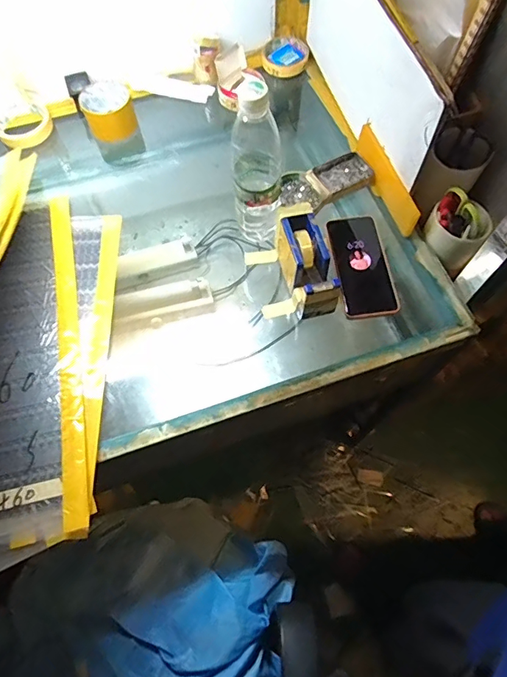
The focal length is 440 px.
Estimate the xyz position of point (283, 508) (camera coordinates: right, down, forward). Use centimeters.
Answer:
(8.2, 47.2, 122.6)

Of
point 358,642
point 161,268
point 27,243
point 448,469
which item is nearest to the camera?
point 27,243

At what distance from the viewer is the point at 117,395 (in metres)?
0.565

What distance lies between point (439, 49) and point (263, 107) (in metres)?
0.320

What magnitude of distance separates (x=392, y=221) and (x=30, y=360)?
561 mm

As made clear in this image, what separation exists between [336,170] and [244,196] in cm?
21.8

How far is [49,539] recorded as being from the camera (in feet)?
1.631

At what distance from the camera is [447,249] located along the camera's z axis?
0.633 meters

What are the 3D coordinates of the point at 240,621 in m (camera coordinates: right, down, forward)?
(-0.019, 0.418, 0.653)

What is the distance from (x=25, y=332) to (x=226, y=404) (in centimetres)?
29.2

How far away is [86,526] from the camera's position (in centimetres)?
49.5

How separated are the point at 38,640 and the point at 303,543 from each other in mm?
718

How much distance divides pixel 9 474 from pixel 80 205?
0.877 metres

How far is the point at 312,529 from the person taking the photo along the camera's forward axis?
120.0 centimetres

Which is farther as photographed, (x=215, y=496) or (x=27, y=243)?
(x=215, y=496)

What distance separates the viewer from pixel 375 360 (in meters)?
0.586

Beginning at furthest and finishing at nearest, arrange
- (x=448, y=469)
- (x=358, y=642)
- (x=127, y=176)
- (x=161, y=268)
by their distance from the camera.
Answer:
1. (x=448, y=469)
2. (x=358, y=642)
3. (x=127, y=176)
4. (x=161, y=268)

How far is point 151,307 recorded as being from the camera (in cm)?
76.3

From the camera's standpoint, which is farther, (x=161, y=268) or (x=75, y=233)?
(x=161, y=268)

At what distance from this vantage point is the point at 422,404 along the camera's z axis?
1.224 m

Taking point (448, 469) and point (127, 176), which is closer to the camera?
point (127, 176)

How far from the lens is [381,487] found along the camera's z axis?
4.117 feet

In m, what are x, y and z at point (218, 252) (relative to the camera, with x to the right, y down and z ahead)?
(-0.069, -0.169, 0.866)
